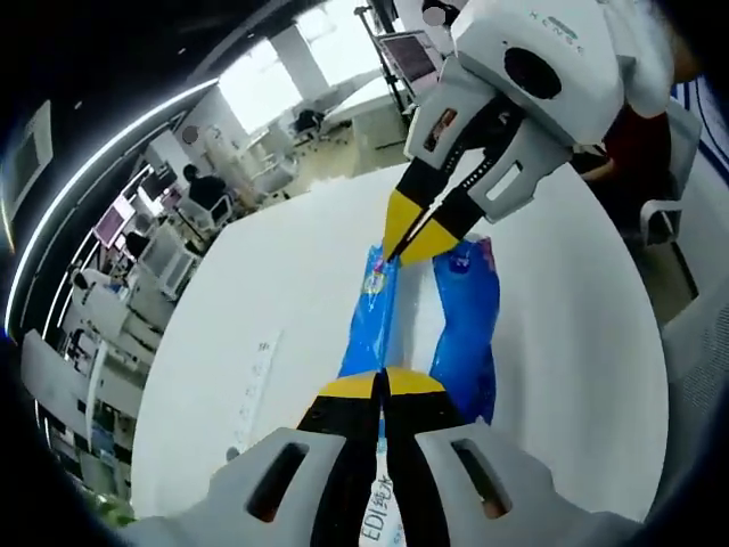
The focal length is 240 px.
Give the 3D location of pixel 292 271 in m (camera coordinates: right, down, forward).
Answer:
(-0.166, 0.015, 0.467)

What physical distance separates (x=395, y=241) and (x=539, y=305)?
21.7 centimetres

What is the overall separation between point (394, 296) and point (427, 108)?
10.9 cm

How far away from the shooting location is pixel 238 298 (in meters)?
0.49

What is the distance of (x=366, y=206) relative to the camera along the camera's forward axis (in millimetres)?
510

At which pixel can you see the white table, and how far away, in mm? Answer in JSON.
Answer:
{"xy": [285, 296], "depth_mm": 426}

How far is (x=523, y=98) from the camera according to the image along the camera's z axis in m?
0.07

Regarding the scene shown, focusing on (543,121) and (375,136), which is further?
(375,136)

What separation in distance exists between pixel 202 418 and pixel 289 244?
44.0cm

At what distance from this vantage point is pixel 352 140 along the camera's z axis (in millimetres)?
3272

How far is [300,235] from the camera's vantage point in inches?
21.55

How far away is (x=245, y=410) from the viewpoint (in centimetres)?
29.2

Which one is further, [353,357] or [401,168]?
[401,168]

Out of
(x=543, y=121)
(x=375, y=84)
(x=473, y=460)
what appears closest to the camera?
(x=473, y=460)

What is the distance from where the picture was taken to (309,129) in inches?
142.51

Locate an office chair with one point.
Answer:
(672, 171)

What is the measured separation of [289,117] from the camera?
3.63 meters

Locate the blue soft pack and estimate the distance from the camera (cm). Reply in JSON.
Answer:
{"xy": [464, 318], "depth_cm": 12.1}

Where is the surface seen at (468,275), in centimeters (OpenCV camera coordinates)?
(5.5, 0.6, 13.5)

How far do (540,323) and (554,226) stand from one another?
0.17 meters
